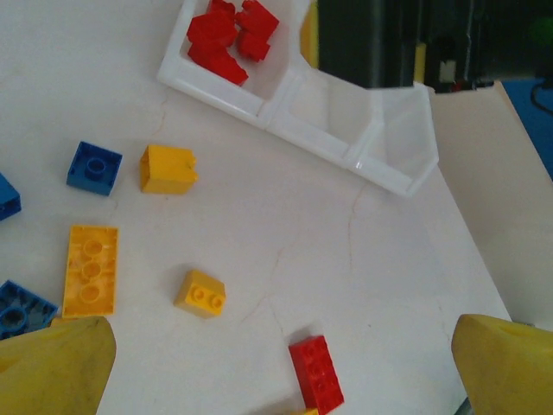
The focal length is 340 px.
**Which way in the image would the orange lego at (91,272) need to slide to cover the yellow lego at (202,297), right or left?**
right

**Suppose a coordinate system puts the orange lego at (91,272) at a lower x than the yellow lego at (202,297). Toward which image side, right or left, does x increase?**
right

